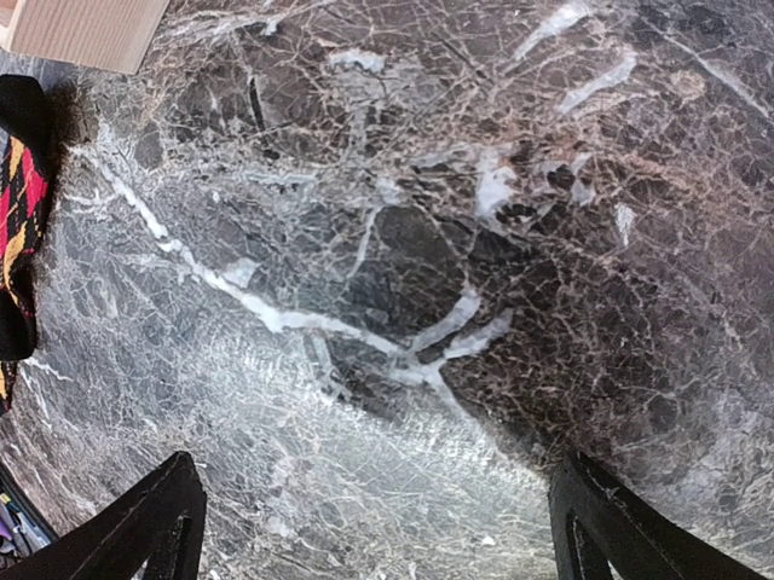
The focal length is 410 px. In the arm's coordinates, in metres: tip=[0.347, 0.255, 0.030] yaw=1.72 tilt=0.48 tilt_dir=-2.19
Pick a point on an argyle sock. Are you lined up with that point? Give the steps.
Argyle sock: pixel (26, 175)
Where the gripper would land: (400, 464)
Error right in the picture ≈ -0.188 m
Error up in the picture ≈ 0.103 m
Picture right, in the arm's axes = (cos(yaw), sin(yaw)) = (cos(1.72), sin(1.72)) = (-0.149, 0.989)
Picture up, in the arm's axes = (-sin(yaw), cos(yaw)) = (-0.989, -0.149)
Move = error right · picture right + error up · picture up = -0.188 · (-0.149, 0.989) + 0.103 · (-0.989, -0.149) = (-0.074, -0.201) m
Goal = tip + move = (0.347, 0.255) + (-0.074, -0.201) = (0.273, 0.054) m
Distance to move = √((-0.074)² + (-0.201)²) = 0.214 m
Lined up (within 0.02 m)? 0.214 ≥ 0.02, so no
